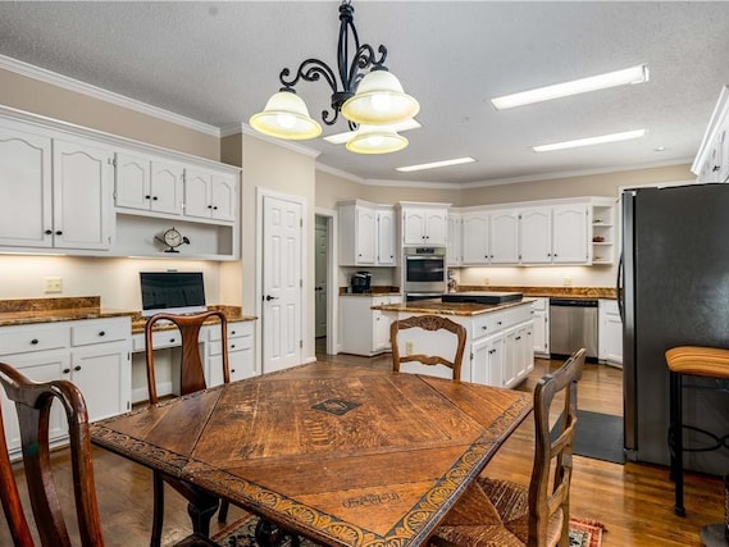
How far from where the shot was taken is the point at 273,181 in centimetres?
478

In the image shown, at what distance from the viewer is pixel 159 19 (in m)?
2.62

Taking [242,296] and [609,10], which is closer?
[609,10]

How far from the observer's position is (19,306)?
3.22 m

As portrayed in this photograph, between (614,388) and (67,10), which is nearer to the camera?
(67,10)

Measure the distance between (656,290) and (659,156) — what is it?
3863 millimetres

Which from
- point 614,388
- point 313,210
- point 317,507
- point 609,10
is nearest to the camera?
point 317,507

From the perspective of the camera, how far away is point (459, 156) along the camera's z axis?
5.57 m

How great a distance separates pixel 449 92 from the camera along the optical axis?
140 inches

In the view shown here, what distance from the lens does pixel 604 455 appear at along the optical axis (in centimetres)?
282

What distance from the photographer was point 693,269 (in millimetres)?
2532

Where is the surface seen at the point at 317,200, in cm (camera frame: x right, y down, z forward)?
(-68, -105, 610)

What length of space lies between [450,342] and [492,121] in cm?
233

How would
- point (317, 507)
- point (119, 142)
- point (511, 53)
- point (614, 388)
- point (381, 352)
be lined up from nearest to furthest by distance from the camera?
point (317, 507) → point (511, 53) → point (119, 142) → point (614, 388) → point (381, 352)

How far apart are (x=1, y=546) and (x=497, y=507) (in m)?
2.17

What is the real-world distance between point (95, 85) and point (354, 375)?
332 cm

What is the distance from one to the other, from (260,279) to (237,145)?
143cm

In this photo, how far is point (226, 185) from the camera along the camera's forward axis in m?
4.31

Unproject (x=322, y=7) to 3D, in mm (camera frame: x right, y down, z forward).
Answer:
(-240, -1529, 2427)

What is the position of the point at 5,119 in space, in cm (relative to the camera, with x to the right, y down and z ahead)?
(-238, -102, 288)

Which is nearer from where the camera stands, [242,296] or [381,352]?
[242,296]

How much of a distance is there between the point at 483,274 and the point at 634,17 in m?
4.88

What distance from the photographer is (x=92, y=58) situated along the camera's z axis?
309 cm
